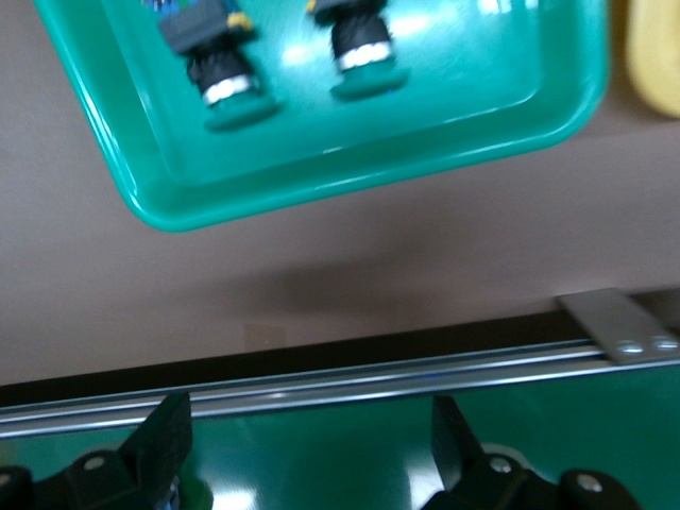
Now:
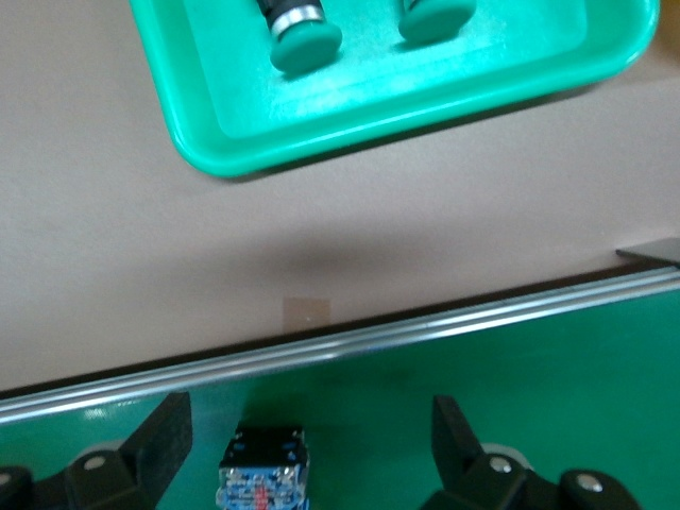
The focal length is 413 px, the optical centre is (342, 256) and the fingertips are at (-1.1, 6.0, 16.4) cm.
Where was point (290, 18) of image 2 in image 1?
[221, 90]
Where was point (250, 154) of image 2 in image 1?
[198, 213]
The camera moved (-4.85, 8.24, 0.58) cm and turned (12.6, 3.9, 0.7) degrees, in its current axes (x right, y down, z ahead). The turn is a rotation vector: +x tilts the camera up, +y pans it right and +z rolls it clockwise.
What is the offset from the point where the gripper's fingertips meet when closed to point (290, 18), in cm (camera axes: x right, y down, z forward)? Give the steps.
Match in image 1: (221, 90)
Lens distortion: small
Corrected for the turn = (221, 90) rotated by (-12.6, -3.9, -0.7) degrees = (197, 188)
Shift in y = 188 - 18 = 170 px
Pixels from centre = 188 - 256 = -68 px
Depth = (focal length * move down - pixels from centre * move ahead) / shift = (413 * 8.24 - (-68) * 0.58) / 170 = (3403.12 - (-39.44)) / 170 = 3442.56 / 170 = 20.3 cm
Right of the camera ≈ -2.6 cm
Down from the camera ≈ -11.9 cm
From the fingertips = (right, down, depth) - fingertips = (-2.6, -11.9, 20.3) - (-1.1, 6.0, 16.4) = (-1.5, -17.9, 3.9) cm
Between the fingers? no
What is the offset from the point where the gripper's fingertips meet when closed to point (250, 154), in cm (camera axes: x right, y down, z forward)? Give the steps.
Match in image 1: (198, 213)
Lens distortion: small
Corrected for the turn = (198, 213) rotated by (-12.6, -3.9, -0.7) degrees = (165, 306)
Shift in y = 306 - 154 = 152 px
Pixels from centre = 306 - 256 = 50 px
Depth = (focal length * move down - pixels from centre * move ahead) / shift = (413 * 8.24 - 50 * 0.58) / 152 = (3403.12 - 29) / 152 = 3374.12 / 152 = 22.2 cm
Right of the camera = (x - centre x) * depth / focal length = (250 - 342) * 22.2 / 413 = -4.9 cm
Down from the camera = (y - centre y) * depth / focal length = (154 - 256) * 22.2 / 413 = -5.5 cm
From the fingertips = (right, down, depth) - fingertips = (-4.9, -5.5, 22.2) - (-1.1, 6.0, 16.4) = (-3.8, -11.5, 5.8) cm
Between the fingers? no
